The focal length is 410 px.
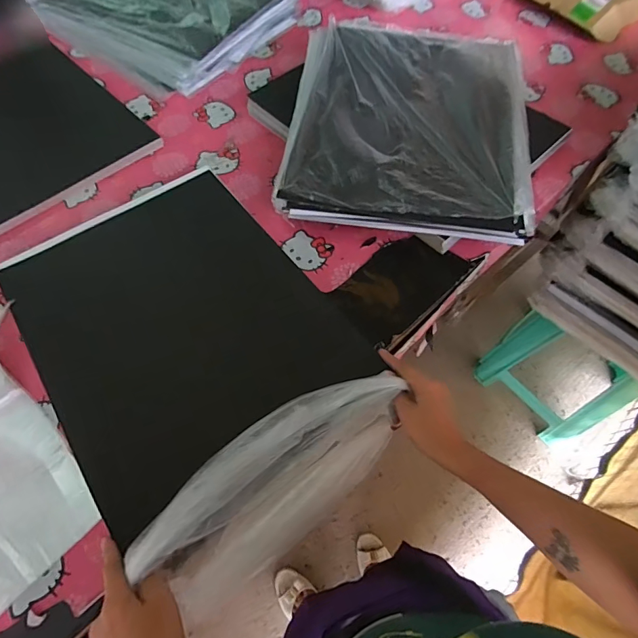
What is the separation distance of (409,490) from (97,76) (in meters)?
1.45

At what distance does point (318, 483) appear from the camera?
1.564 feet

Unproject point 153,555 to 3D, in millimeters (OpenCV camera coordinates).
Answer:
(-159, 227, 398)

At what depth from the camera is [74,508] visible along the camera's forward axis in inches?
20.69

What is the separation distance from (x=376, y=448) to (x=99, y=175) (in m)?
0.72

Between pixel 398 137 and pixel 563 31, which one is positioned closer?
pixel 398 137

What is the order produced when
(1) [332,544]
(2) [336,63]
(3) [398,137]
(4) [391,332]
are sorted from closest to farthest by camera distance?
(4) [391,332] → (3) [398,137] → (2) [336,63] → (1) [332,544]

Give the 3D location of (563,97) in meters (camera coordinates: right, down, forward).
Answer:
(0.553, -0.501, 0.939)

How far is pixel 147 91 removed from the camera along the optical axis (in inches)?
35.94

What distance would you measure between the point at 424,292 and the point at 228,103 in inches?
24.15

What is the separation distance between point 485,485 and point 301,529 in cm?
20.9

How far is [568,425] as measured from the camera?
1358 millimetres

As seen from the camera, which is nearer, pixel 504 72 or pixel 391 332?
pixel 391 332

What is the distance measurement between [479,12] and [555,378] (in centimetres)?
124.1

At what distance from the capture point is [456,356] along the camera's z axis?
5.488 ft

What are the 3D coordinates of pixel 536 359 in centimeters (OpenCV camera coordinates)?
(83.8, 15.5, 159.5)

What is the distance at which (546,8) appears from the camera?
1.06 metres

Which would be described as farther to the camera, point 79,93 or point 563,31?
point 563,31

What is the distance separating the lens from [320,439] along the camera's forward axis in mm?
516

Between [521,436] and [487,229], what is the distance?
42.86 inches

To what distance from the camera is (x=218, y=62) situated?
0.95 metres

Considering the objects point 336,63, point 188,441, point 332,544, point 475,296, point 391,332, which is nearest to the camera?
point 188,441

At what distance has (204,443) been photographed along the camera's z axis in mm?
571
